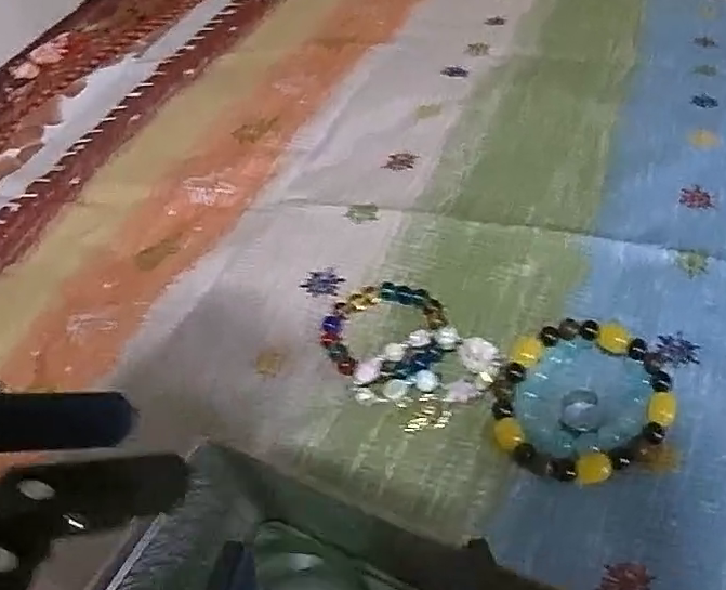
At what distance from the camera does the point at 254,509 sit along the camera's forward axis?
248 mm

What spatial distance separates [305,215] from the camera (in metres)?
0.414

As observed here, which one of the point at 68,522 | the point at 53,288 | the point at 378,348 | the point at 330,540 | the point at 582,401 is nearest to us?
the point at 68,522

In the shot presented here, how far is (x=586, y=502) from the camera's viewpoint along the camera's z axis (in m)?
0.246

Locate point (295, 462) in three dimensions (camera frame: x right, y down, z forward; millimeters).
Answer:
(-30, 75, 291)

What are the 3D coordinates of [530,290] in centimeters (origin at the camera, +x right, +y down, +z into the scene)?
(8.5, -0.4, 33.1)

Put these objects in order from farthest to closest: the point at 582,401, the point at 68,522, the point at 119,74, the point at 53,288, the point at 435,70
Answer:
the point at 119,74 > the point at 435,70 > the point at 53,288 > the point at 582,401 > the point at 68,522

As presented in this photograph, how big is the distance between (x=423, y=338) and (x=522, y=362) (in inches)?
1.98

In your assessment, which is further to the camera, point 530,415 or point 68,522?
point 530,415

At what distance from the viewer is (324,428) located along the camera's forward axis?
30.2 cm

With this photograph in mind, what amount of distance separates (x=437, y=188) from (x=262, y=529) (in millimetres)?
237

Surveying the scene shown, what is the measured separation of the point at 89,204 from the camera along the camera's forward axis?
499 mm

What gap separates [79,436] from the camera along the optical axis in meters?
0.188

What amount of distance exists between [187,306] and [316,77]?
266 mm

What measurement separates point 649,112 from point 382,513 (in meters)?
0.329

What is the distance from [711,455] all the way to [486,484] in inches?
3.85

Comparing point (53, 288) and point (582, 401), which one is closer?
point (582, 401)

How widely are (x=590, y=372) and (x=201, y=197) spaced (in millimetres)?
294

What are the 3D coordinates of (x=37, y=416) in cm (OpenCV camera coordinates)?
(-9.7, 3.3, 17.8)

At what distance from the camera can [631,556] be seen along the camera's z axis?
0.224 meters

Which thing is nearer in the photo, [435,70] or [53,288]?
[53,288]

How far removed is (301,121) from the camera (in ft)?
1.639

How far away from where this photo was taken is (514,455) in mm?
271
